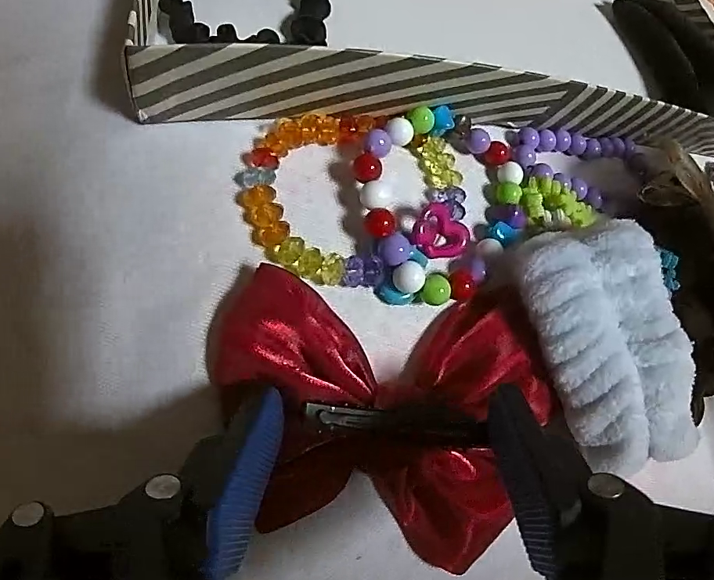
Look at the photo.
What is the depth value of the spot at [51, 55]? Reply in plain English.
I'd estimate 13.6 centimeters.
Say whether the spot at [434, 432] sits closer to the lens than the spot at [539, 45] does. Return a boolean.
True
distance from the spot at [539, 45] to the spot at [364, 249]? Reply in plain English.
roughly 14.7 centimeters
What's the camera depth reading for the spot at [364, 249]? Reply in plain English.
Maybe 14.9 centimeters.
